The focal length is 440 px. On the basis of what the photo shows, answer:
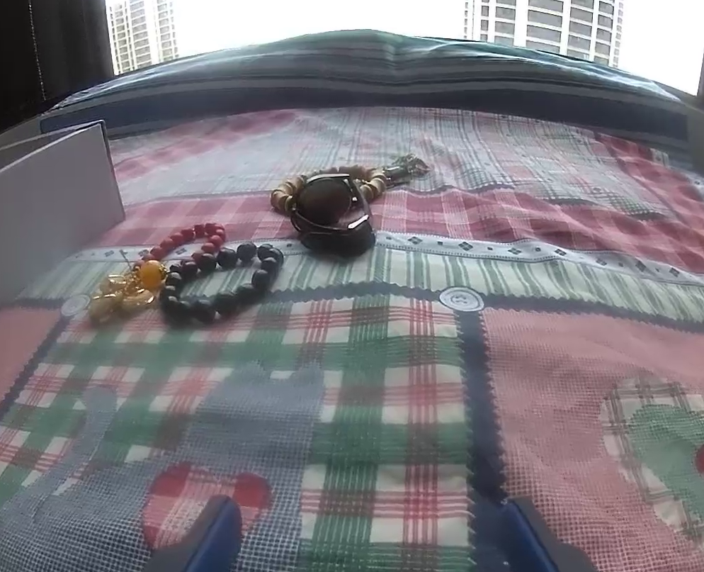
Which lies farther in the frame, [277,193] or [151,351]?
[277,193]

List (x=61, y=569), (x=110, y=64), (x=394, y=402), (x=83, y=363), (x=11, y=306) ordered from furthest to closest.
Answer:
(x=110, y=64), (x=11, y=306), (x=83, y=363), (x=394, y=402), (x=61, y=569)

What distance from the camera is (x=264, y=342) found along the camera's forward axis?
20.6 cm

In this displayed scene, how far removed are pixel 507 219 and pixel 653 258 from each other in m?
0.121

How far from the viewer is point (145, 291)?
25.0cm

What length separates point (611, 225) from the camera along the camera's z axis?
317 mm

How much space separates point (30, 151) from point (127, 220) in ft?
0.592

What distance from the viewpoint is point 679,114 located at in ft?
1.867

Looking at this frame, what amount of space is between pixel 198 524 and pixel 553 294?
0.215 meters

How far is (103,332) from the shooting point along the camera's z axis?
8.97 inches

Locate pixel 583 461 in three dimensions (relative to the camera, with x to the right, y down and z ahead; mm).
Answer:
(89, 63, 139)

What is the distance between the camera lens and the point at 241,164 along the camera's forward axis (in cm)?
46.6

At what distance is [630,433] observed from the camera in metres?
0.147

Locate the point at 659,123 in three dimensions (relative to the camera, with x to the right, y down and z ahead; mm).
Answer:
(514, -317, 582)

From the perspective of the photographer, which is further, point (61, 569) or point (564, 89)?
point (564, 89)

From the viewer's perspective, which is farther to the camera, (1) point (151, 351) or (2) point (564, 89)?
(2) point (564, 89)

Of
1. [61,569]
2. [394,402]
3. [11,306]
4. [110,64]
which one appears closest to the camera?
[61,569]

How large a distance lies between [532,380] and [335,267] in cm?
13.1

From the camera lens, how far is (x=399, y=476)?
14.0 centimetres

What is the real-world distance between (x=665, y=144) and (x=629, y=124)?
8.0cm

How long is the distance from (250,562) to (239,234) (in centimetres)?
24.3

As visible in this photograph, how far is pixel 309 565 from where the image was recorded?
0.367ft

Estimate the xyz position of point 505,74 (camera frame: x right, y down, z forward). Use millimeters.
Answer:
(232, -348, 606)
